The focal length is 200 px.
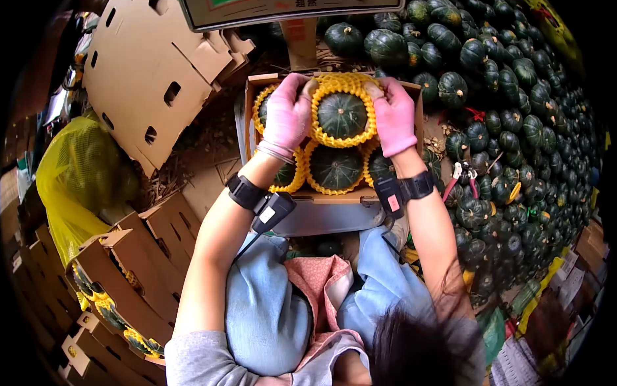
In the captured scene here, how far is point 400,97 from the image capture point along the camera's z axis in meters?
0.241

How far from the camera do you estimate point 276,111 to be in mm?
247

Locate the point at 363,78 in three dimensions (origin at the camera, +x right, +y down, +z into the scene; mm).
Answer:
(78, -162, 245)

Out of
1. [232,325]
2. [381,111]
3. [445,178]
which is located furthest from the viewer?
[445,178]

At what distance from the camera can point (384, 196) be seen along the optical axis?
0.279 meters

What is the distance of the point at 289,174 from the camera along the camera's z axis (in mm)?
347

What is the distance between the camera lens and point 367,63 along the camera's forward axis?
402mm

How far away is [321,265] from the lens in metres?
0.414

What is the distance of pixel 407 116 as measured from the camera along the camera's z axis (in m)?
0.243

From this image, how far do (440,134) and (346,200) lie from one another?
37.6 centimetres

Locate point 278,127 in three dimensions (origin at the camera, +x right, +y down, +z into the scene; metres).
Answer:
(-0.039, -0.084, 0.248)

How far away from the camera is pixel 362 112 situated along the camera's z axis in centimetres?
26.1

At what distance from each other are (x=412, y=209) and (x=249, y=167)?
0.818 ft

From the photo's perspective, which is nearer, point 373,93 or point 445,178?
point 373,93

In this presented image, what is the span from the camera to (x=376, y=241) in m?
0.400

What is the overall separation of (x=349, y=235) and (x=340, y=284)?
8.40 inches

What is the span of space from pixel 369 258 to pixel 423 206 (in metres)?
0.193

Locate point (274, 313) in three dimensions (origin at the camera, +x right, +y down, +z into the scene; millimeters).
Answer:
(-40, 141, 204)

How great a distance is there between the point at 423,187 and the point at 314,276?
28.0 centimetres

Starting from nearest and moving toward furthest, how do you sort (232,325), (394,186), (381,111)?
(232,325) < (381,111) < (394,186)

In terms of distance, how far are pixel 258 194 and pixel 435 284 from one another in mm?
313

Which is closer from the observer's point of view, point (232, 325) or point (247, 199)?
point (232, 325)
